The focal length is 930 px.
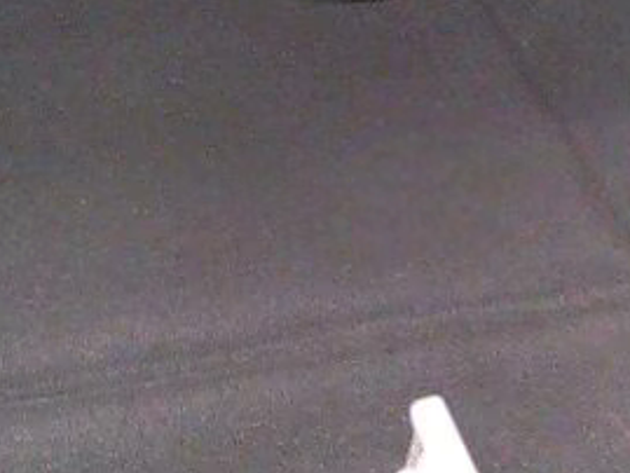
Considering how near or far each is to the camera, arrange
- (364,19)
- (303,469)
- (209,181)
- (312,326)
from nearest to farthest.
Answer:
(303,469)
(312,326)
(209,181)
(364,19)

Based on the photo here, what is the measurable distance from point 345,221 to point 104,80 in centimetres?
9.6

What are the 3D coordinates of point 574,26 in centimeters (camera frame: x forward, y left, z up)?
(31.7, -9.1, 7.3)

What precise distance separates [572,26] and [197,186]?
0.476 ft

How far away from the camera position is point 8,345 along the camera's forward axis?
23.4cm

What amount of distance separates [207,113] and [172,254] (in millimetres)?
55

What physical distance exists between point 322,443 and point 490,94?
0.13 m

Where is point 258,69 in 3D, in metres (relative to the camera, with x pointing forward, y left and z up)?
(0.301, 0.018, 0.055)

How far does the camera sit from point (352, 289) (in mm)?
245

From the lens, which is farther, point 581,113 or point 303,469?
point 581,113

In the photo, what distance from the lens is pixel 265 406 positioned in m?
0.22

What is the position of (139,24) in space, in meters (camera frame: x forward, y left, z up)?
(0.314, 0.059, 0.072)

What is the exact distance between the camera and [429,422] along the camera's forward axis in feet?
0.59

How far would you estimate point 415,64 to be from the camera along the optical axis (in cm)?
30.3

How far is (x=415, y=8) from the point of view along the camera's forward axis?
1.055ft

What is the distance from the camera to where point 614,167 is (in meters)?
0.27

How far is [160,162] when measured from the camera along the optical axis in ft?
0.90

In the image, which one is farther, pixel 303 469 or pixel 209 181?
pixel 209 181

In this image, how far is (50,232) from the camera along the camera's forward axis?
10.12 inches

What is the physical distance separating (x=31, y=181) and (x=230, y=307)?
0.07 m

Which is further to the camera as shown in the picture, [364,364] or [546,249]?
[546,249]

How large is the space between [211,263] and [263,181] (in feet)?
0.11

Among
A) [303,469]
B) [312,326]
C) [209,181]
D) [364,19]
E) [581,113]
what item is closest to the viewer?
[303,469]
